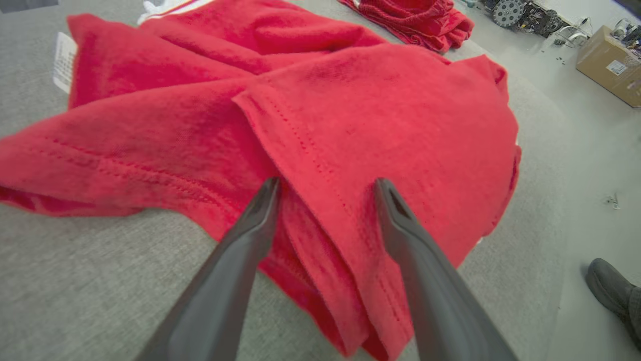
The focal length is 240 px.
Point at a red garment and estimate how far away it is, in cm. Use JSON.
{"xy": [250, 91], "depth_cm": 9.9}
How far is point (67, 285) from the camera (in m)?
0.09
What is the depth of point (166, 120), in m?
0.10
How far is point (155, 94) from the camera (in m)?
0.10
